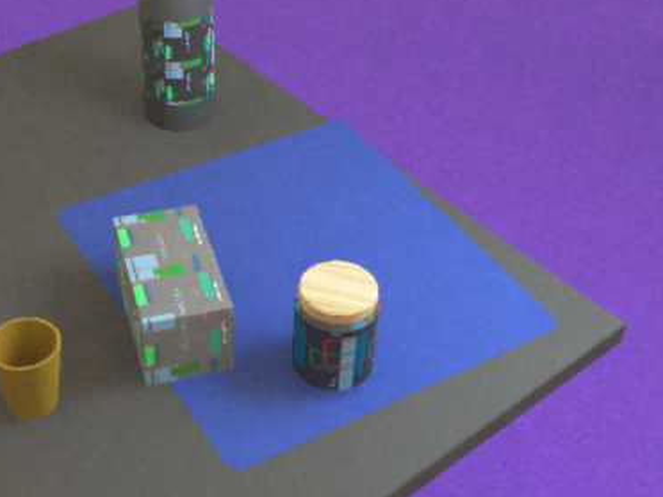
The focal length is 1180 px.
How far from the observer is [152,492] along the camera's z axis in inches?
41.38

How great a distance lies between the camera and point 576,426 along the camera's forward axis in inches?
78.50

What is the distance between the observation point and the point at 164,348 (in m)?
1.117

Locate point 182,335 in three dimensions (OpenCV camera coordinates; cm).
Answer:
(-14.0, 8.2, 111.4)

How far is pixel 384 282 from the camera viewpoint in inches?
50.14

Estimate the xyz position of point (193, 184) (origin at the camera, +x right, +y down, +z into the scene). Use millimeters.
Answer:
(-162, -75, 1383)

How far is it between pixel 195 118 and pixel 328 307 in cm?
45.6

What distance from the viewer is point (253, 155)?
1.431m

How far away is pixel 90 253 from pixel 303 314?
11.85 inches

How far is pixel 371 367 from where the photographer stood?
116.3 cm

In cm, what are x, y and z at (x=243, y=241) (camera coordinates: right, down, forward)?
(-9.8, -0.8, 131.1)

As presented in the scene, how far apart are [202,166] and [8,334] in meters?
0.391

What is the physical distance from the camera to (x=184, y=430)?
1106 mm

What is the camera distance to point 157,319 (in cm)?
109.2

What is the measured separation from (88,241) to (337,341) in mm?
349

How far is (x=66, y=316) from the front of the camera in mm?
1209

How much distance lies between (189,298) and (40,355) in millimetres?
151
